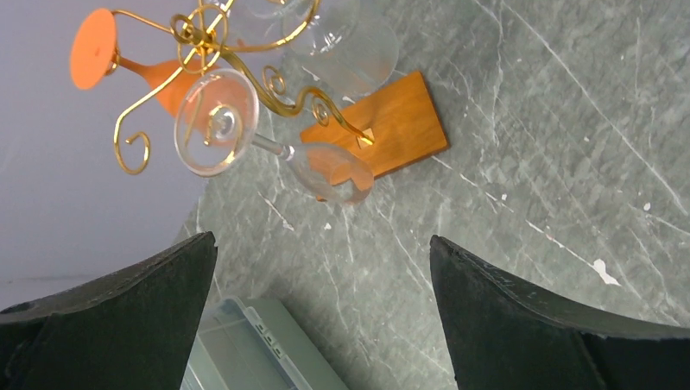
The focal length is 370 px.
Estimate the distance between the camera and the surface at (92, 264). Answer in inches. 26.3 inches.
Estimate the distance between the camera and the surface at (656, 41). Answer in inches. 16.5 inches.
Estimate the distance between the camera and the surface at (486, 90). Answer in inches. 19.7 inches.
Estimate the distance between the camera and the surface at (76, 114). Answer in inches. 19.7 inches.
Estimate the distance between the camera and the surface at (543, 111). Answer in inches. 18.3 inches.
Estimate the distance between the camera and the surface at (559, 38). Answer in inches. 18.3 inches.
How far does the surface at (353, 16) lie from the point of view of this shot? Answer in inches. 10.2 inches.
In the actual world, the surface at (76, 114) is how far from the surface at (353, 16)? Answer in inches. 17.6 inches.
